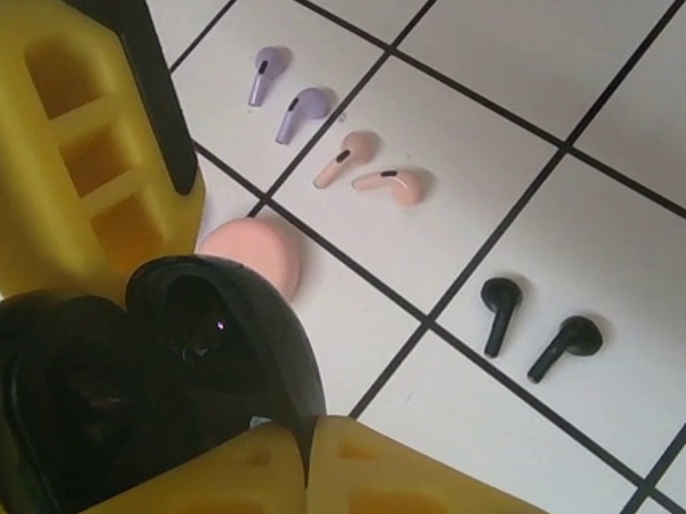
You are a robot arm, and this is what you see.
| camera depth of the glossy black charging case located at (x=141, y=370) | 84 mm |
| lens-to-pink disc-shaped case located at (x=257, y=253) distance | 284 mm |
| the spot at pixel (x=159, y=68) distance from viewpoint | 90 mm |
